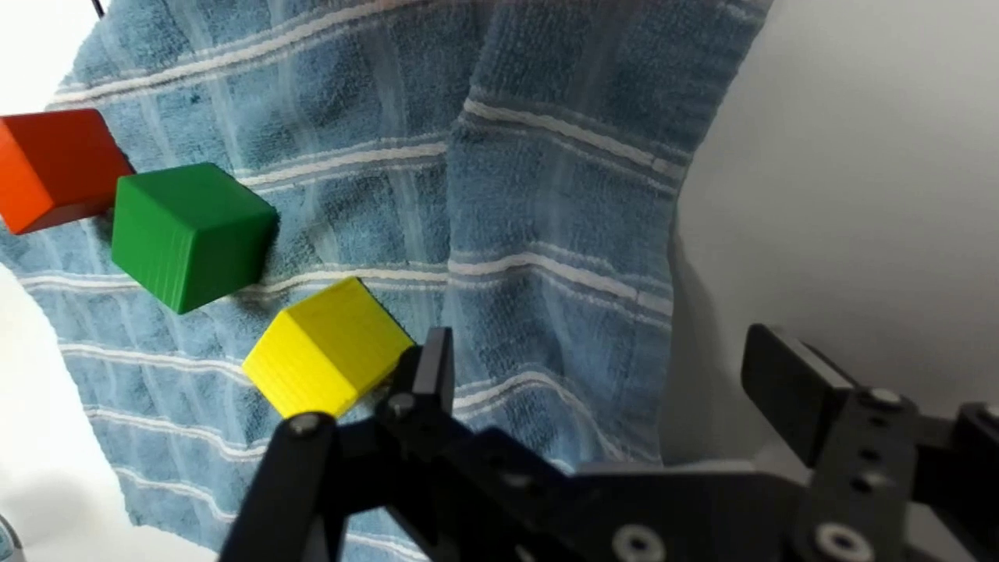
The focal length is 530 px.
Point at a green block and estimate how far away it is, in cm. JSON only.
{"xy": [196, 223], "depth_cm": 24.0}
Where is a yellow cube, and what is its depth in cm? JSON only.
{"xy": [331, 346], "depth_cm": 23.2}
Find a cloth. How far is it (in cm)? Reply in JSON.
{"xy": [459, 135], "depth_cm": 18.6}
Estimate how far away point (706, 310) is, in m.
0.204
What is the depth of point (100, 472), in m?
0.475
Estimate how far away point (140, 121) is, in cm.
29.2
